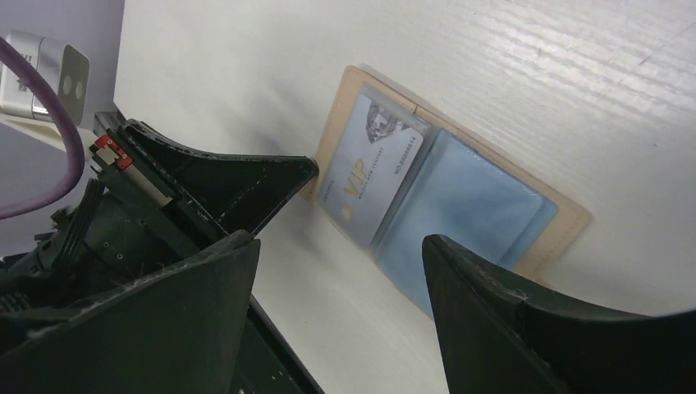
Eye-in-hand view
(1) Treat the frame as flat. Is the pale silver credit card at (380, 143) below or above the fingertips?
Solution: above
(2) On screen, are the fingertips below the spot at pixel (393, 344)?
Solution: no
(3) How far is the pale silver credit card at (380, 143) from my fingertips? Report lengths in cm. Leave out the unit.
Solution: 9.7
